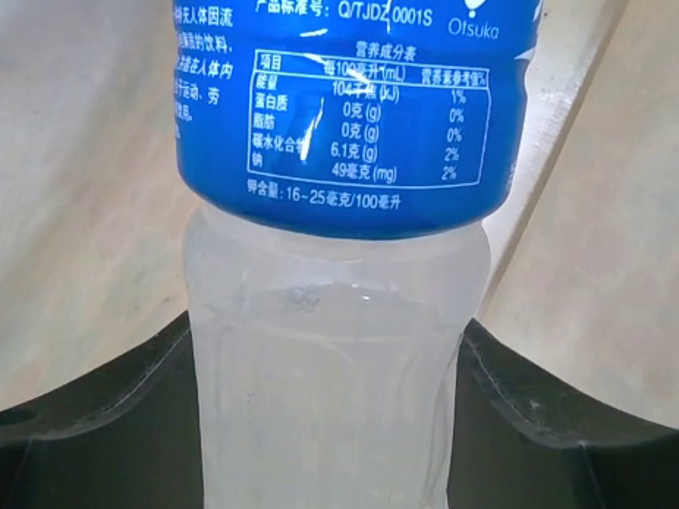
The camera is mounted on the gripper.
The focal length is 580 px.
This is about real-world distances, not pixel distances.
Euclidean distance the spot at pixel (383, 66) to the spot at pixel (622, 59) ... 17.7 cm.
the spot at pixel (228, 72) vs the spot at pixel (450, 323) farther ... The spot at pixel (450, 323).
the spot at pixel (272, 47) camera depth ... 7.6 cm.
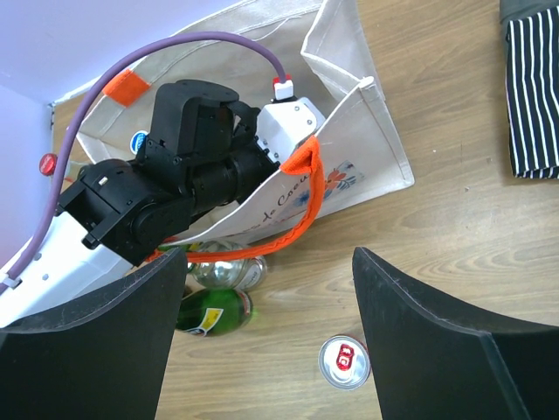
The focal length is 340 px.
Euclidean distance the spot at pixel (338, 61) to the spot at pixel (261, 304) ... 36.0 cm.
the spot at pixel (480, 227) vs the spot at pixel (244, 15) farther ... The spot at pixel (480, 227).
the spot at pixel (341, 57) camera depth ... 32.8 cm.
